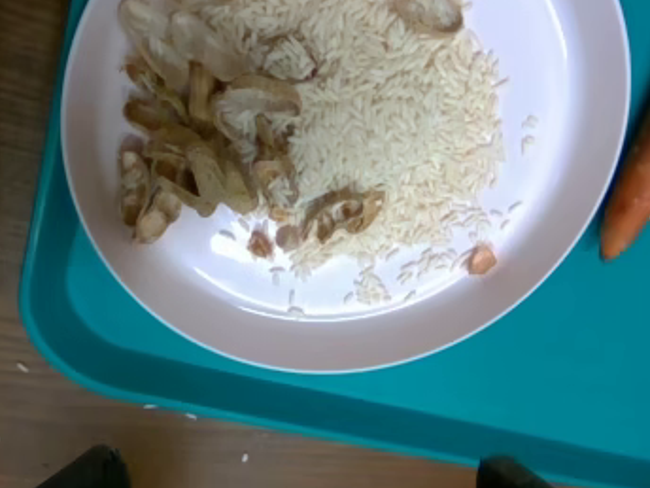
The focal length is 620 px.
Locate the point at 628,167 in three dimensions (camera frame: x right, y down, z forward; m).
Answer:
(0.112, -0.028, 0.231)

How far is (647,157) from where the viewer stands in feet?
0.74

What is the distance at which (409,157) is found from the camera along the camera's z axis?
8.51 inches

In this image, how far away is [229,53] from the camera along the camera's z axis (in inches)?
7.34

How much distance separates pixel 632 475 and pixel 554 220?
19.2 cm

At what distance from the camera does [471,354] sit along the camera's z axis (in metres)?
0.29

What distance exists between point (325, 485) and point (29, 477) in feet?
0.50

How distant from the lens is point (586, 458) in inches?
13.14

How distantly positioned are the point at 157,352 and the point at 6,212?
8.4cm

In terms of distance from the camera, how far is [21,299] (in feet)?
0.73

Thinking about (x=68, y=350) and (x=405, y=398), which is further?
(x=405, y=398)

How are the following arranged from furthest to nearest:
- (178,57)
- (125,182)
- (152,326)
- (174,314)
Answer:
(152,326)
(174,314)
(125,182)
(178,57)

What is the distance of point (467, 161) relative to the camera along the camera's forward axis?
226 mm

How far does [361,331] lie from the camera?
0.26 meters

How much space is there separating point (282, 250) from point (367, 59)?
3.14 inches

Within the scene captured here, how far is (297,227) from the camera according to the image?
229 mm

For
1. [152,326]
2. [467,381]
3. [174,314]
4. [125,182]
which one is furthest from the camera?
[467,381]

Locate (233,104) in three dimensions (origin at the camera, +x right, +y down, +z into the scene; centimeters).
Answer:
(-2.9, -4.3, 19.0)

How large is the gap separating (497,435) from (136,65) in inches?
9.75

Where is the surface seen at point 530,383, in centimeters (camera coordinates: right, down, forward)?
(10.0, 6.8, 30.1)

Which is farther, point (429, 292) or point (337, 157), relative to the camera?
point (429, 292)

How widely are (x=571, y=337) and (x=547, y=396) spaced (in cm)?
3.8

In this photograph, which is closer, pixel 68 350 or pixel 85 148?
pixel 85 148
